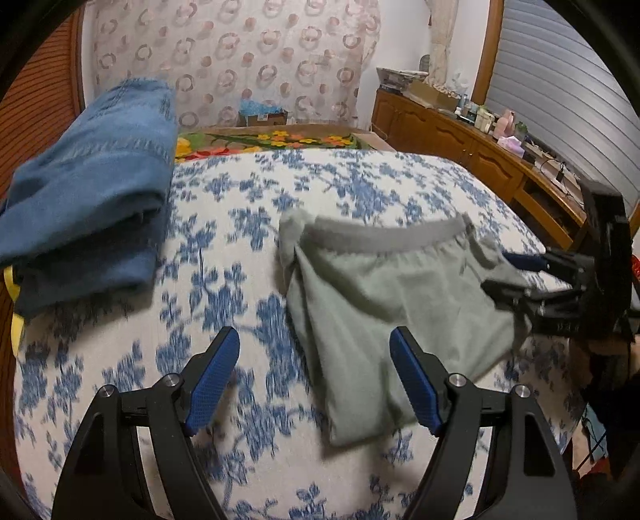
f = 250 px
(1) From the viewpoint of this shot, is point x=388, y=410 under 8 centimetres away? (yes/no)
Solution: no
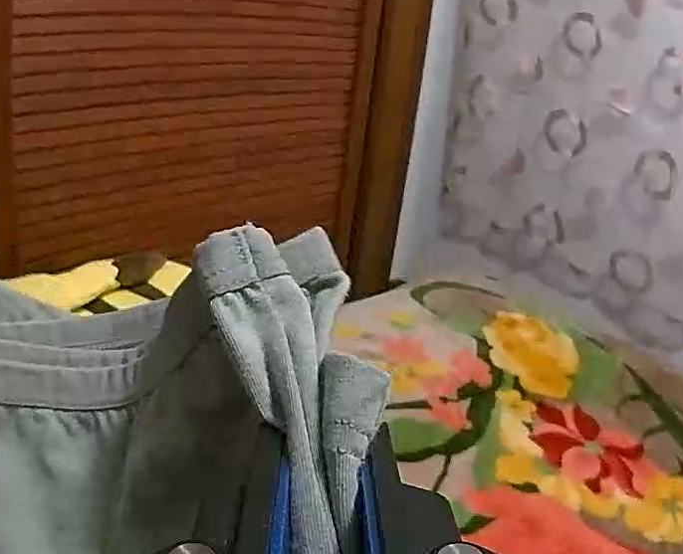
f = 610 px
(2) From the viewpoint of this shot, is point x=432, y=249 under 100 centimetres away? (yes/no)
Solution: no
